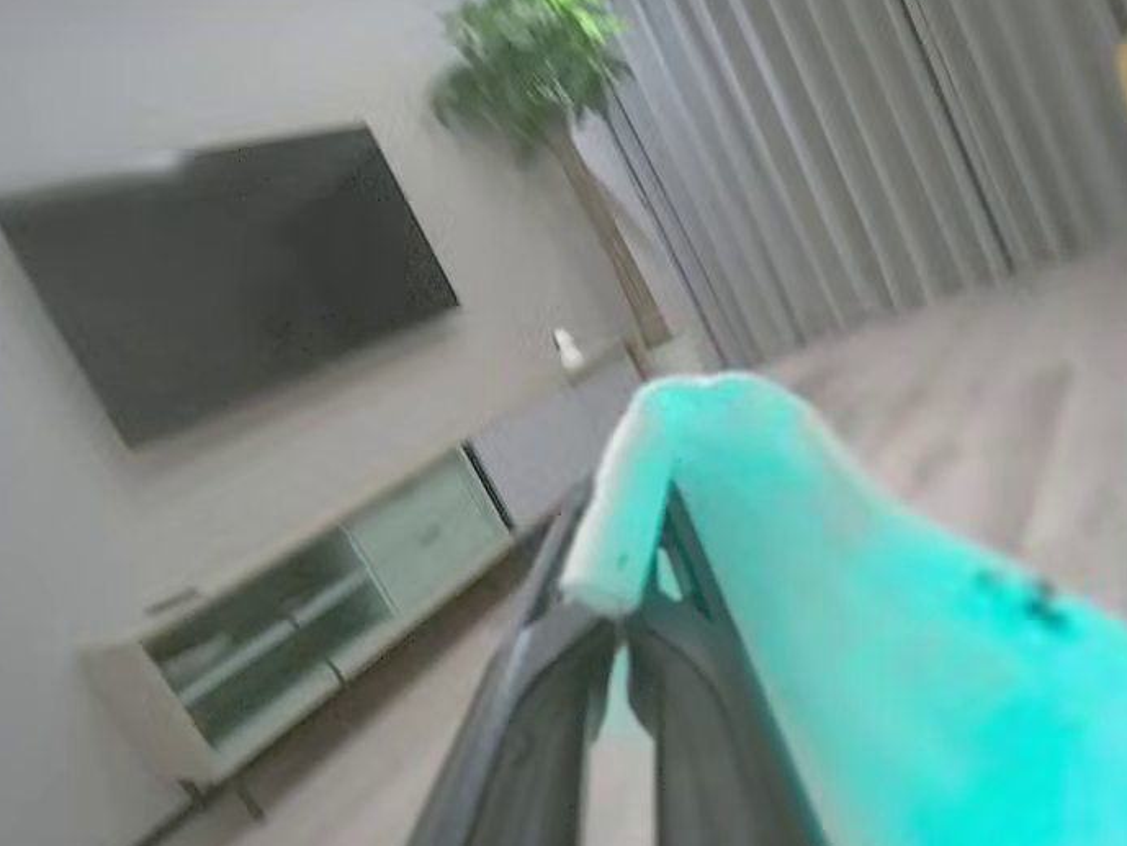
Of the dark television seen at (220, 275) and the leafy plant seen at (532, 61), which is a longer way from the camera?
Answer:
I'd go with the leafy plant.
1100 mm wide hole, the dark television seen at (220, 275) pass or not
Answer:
Yes.
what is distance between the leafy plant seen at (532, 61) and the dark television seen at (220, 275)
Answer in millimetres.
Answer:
Approximately 1465 mm.
